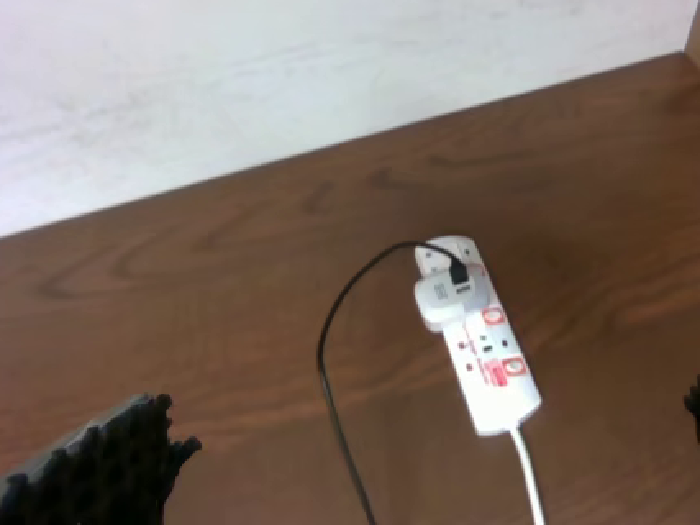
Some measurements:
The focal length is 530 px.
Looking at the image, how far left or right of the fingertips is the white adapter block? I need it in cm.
8.0 cm right.
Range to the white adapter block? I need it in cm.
47.9 cm.
